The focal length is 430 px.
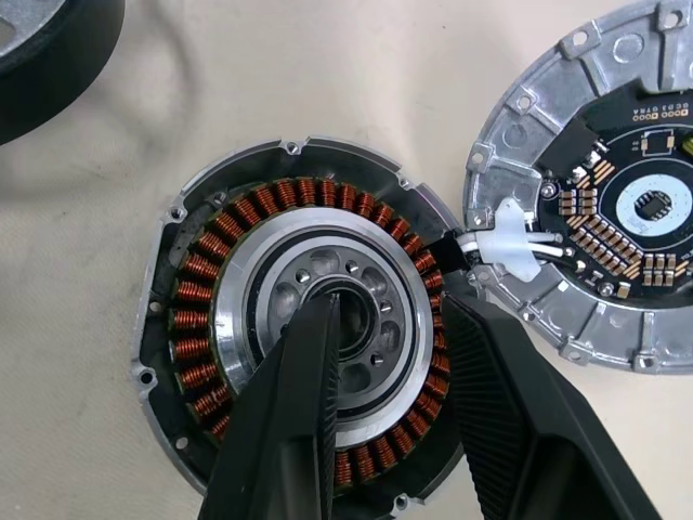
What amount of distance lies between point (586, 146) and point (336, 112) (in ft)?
0.251

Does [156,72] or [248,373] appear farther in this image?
[156,72]

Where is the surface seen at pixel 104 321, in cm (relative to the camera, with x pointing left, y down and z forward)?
(5.5, 1.5, 9.9)

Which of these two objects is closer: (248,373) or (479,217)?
(248,373)

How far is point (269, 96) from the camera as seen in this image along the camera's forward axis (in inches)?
5.28

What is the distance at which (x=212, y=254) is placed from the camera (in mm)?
94

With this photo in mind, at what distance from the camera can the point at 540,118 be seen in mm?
102

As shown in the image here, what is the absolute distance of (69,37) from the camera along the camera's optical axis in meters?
0.081

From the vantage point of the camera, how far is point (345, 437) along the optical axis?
96 millimetres

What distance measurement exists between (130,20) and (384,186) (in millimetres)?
86

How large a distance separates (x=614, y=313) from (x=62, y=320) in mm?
133

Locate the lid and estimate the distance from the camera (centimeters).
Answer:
(606, 196), 10.5 centimeters

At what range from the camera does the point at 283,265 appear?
0.322 feet

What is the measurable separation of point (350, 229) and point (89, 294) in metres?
0.063

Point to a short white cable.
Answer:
(544, 249)

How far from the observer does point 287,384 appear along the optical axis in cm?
6.6

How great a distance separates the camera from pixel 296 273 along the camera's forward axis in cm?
9.9

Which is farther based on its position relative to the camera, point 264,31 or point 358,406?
point 264,31

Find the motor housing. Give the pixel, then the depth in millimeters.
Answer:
(205, 326), 89 millimeters

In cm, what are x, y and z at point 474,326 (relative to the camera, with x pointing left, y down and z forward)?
(-2.3, 1.2, 7.6)
